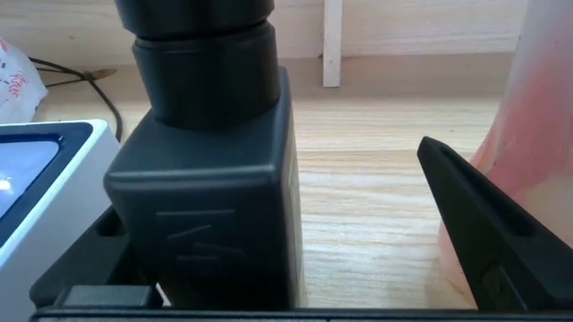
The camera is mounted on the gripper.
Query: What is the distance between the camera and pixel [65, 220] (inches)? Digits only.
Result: 4.7
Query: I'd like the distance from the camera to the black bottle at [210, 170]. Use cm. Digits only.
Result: 5.4
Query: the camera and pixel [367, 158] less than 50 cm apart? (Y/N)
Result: Y
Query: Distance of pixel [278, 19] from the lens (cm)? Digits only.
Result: 37.5
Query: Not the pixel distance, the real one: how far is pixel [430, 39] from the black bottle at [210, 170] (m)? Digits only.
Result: 0.394
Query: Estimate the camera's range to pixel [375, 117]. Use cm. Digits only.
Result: 25.7
